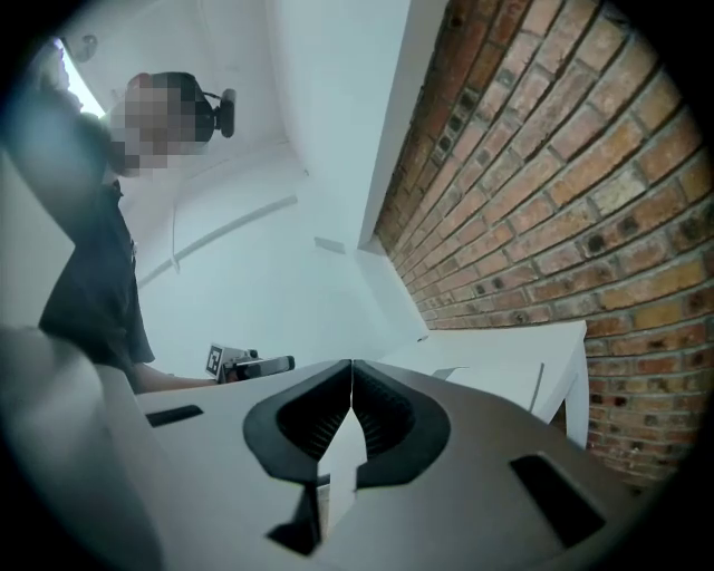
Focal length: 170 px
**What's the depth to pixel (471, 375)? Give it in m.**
0.34

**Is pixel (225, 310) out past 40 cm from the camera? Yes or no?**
yes

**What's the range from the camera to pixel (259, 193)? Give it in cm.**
130

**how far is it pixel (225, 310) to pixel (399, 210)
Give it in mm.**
1282

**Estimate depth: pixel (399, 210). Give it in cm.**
73

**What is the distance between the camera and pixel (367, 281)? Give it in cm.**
103

